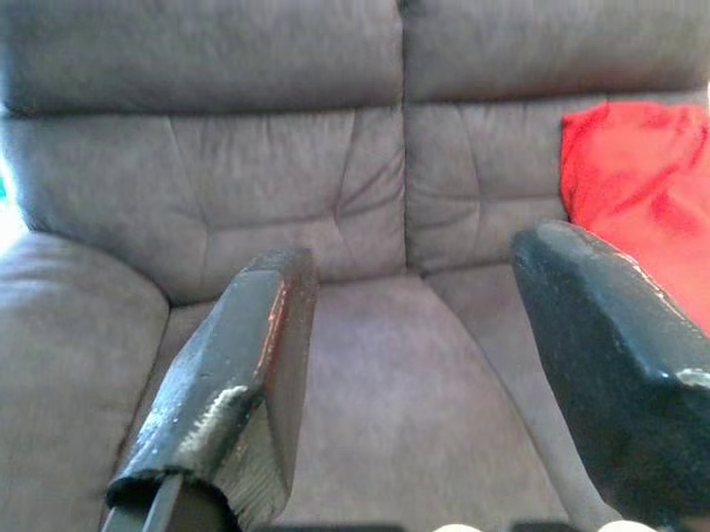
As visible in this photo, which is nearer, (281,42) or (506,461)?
(506,461)

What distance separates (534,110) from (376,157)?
1.066ft

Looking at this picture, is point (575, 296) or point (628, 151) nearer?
point (575, 296)

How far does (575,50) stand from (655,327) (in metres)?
0.93

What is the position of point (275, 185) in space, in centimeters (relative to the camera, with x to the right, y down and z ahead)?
(-13.7, -12.5, 76.5)

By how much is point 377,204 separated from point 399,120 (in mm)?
164

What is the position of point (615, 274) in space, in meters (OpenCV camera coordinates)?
(0.040, 0.002, 0.068)

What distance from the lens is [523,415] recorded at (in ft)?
1.83

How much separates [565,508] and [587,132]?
2.186ft

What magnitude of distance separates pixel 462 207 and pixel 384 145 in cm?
19.0

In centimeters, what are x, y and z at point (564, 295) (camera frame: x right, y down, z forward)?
(3.5, 0.6, 7.4)

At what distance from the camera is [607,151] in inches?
32.36

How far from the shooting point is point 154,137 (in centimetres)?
72.1

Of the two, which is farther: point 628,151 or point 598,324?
point 628,151

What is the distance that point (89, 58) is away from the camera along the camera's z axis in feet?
2.19

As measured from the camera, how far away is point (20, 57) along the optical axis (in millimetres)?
661

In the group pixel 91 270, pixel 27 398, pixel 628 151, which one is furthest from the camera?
pixel 628 151

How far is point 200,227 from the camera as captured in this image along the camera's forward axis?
742 millimetres

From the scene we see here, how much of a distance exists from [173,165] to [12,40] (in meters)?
0.28

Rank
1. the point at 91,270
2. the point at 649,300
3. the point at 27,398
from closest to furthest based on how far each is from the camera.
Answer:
1. the point at 649,300
2. the point at 27,398
3. the point at 91,270

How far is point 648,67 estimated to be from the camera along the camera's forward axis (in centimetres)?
86.7

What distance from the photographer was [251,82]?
2.389ft

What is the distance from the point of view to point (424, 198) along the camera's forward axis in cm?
84.6
